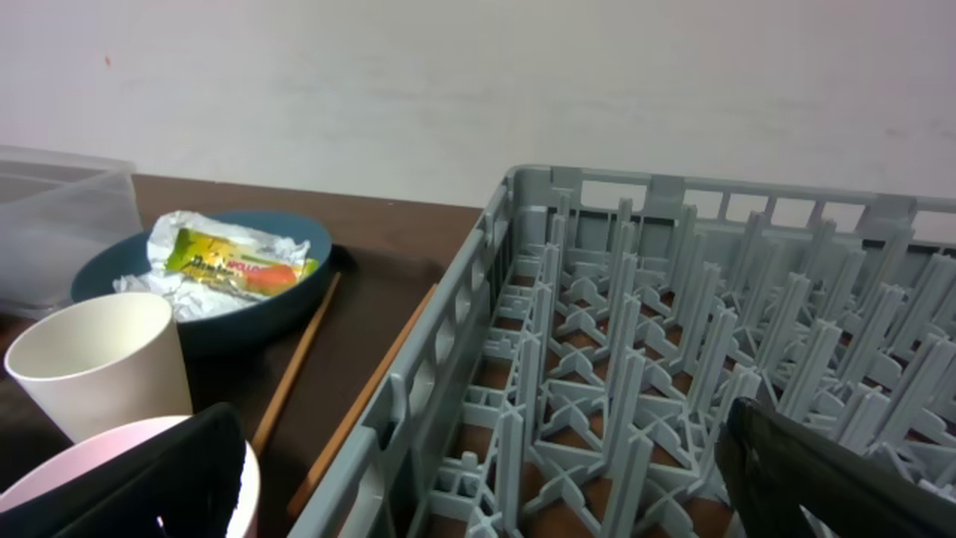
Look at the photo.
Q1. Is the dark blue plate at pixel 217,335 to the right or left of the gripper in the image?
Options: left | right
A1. left

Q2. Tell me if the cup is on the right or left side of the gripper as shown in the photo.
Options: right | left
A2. left

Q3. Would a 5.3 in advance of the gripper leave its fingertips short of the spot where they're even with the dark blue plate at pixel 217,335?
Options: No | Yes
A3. Yes

